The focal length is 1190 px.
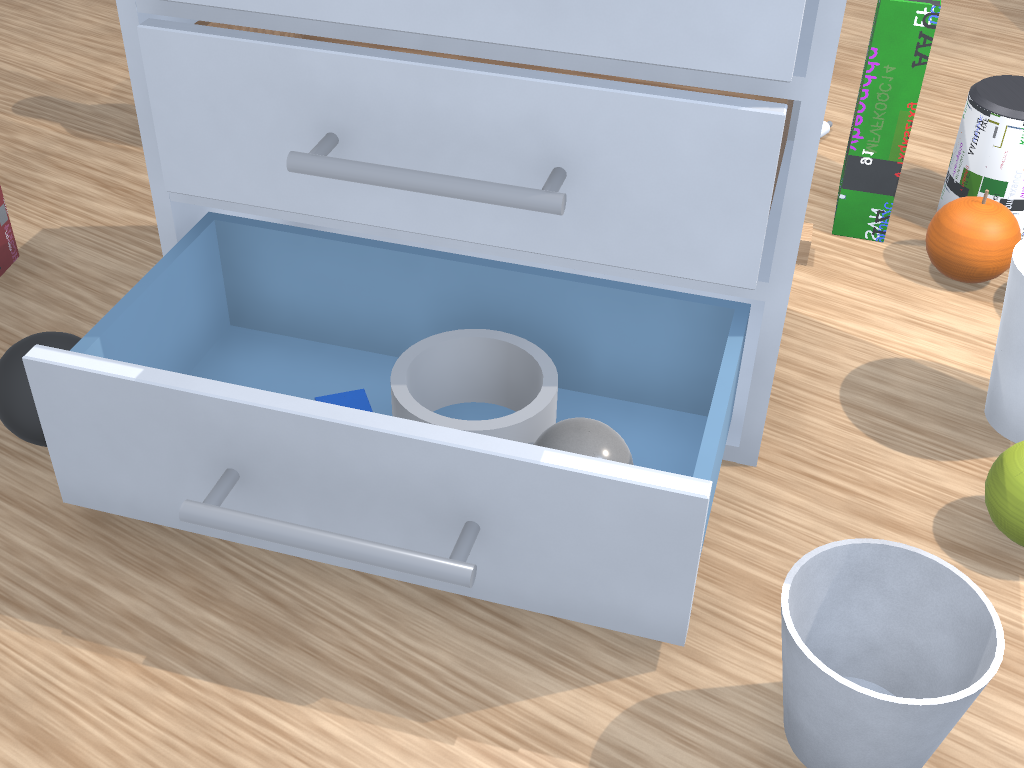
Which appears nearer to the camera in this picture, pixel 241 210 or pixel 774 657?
pixel 774 657

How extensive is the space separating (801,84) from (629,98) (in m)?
0.080

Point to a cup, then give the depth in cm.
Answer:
[883, 647], 55.9 cm

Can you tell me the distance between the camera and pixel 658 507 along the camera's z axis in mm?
524

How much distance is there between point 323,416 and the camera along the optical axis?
551 millimetres

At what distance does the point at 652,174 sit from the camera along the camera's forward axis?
59.3 cm

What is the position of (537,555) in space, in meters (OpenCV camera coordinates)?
(0.012, 0.081, 0.564)

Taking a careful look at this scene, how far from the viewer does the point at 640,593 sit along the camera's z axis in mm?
559

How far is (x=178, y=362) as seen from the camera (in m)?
0.717

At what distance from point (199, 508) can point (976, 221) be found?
22.16 inches

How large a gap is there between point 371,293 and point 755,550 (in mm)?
274

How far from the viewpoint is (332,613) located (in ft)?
1.976

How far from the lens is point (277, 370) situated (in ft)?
2.421

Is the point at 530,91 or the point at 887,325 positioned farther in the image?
the point at 887,325

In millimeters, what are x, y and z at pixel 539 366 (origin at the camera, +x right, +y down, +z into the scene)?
(15, -10, 668)

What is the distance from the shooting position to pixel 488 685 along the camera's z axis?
1.866ft

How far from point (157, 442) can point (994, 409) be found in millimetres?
488

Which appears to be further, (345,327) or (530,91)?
(345,327)
